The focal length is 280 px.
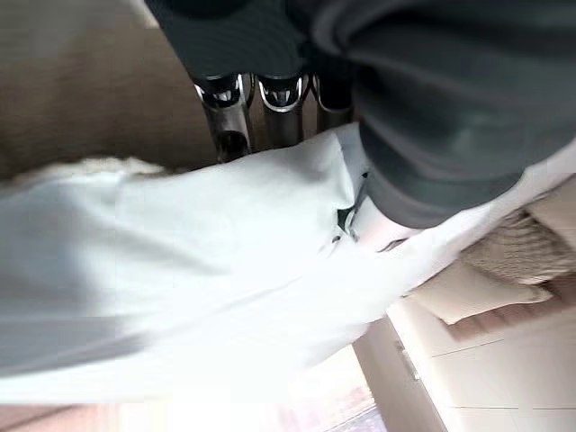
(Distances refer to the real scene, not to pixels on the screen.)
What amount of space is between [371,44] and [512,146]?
0.161 feet

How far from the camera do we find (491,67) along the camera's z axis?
6.1cm

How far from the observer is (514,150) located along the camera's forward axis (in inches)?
3.25

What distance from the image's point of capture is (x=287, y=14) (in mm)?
89

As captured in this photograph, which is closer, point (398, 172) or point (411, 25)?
point (411, 25)

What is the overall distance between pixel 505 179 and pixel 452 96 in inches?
2.14

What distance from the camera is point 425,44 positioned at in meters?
0.065

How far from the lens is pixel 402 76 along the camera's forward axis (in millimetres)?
75

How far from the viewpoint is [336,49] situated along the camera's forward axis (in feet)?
0.275

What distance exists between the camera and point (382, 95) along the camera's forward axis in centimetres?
8.6

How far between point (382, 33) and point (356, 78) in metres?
0.028

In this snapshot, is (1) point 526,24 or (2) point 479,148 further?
(2) point 479,148

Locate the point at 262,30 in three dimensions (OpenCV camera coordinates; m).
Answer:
(-0.012, -0.074, 0.103)

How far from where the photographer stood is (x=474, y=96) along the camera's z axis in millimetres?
67

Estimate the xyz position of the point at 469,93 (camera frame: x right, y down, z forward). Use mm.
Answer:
(41, -33, 67)

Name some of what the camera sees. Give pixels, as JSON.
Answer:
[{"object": "duvet", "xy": [181, 252]}]

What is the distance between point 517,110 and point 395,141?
3.2 centimetres
